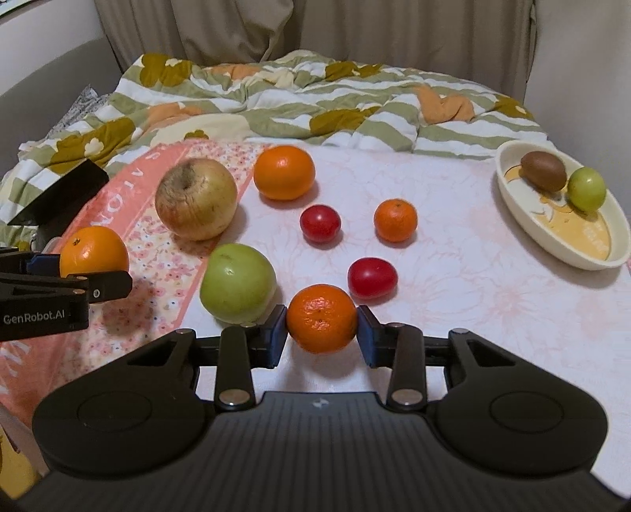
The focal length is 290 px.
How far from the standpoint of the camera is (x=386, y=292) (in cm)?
19.5

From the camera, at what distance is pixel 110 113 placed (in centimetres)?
79.8

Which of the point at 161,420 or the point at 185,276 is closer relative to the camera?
the point at 161,420

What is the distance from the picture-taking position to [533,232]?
0.211m

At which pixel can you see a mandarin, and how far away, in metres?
[322,318], 0.121 metres

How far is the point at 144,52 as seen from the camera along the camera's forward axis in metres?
1.111

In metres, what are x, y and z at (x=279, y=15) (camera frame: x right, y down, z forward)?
(-0.162, -0.940, 0.942)

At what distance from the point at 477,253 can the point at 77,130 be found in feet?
3.825

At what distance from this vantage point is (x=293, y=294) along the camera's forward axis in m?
0.210

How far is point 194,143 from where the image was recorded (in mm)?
357

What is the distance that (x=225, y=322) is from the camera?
18.1 centimetres

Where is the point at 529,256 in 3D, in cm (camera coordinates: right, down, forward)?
(19.3, 1.3, 21.9)

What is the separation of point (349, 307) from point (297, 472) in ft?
0.305

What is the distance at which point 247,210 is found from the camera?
0.270 meters

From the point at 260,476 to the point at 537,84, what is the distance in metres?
1.457

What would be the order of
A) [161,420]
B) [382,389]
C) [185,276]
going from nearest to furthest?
[161,420], [382,389], [185,276]

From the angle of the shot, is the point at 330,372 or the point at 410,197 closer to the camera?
the point at 330,372

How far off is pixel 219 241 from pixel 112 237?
0.097 metres
